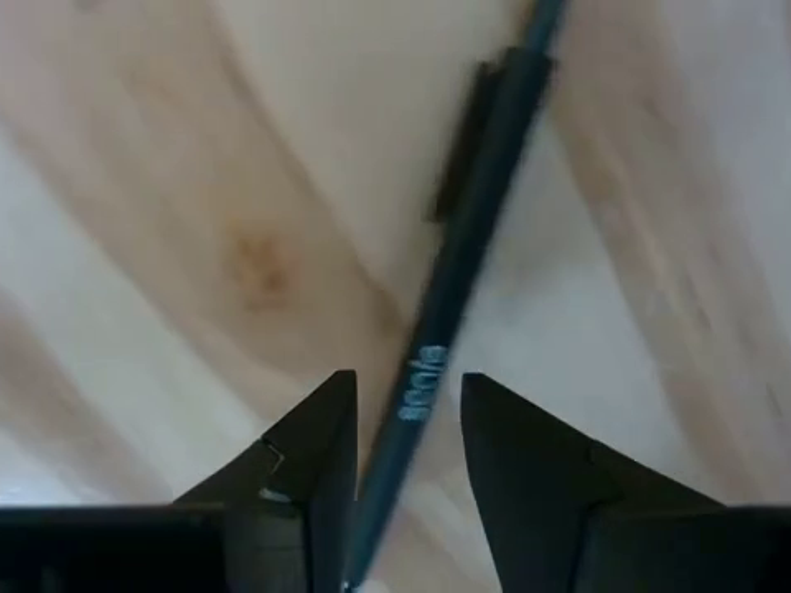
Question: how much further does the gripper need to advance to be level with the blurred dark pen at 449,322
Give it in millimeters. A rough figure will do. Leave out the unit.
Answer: 7

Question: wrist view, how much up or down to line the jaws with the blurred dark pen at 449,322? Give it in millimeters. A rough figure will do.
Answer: up 13

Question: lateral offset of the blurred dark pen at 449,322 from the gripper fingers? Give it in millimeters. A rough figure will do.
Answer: right 8

